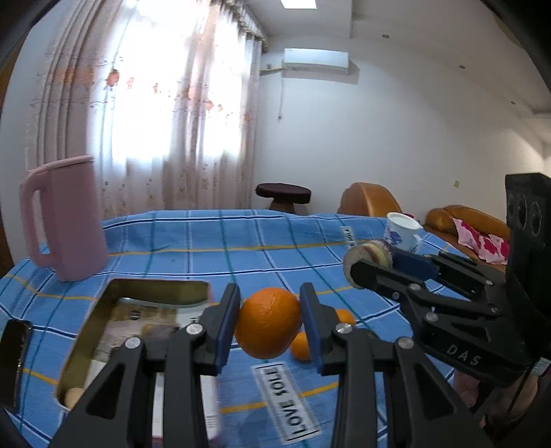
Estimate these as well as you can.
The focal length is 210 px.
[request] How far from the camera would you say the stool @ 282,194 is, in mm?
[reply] The stool @ 282,194 lies at roughly 2098 millimetres from the camera.
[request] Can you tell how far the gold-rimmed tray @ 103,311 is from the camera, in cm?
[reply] The camera sees the gold-rimmed tray @ 103,311 at a depth of 19.2 centimetres.
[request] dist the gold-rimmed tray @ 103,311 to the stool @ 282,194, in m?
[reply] The segment joining the gold-rimmed tray @ 103,311 and the stool @ 282,194 has a length of 2.002 metres.
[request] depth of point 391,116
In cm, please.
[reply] Point 391,116 appears at a camera distance of 196.6 centimetres.
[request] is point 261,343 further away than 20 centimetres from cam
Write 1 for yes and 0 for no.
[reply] 0
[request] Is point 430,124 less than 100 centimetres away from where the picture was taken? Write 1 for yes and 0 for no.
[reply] 0
